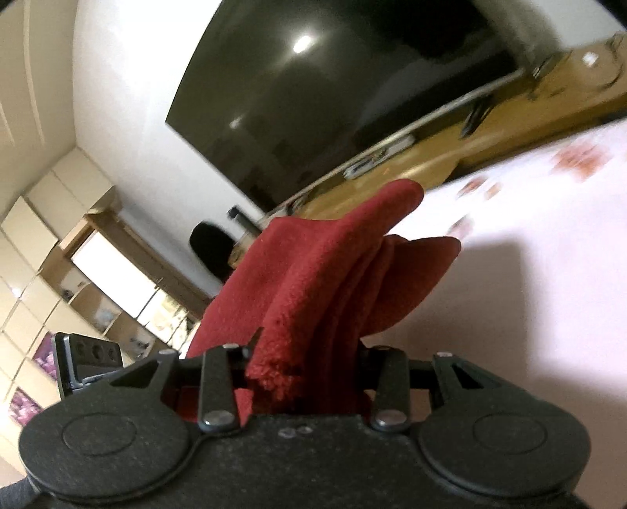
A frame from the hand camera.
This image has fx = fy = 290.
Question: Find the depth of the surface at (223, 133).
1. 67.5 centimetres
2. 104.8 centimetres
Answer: 2

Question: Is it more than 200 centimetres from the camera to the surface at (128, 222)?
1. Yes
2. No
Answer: 1

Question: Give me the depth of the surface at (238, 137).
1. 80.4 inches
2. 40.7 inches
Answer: 2

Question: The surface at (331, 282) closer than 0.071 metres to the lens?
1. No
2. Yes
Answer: 1

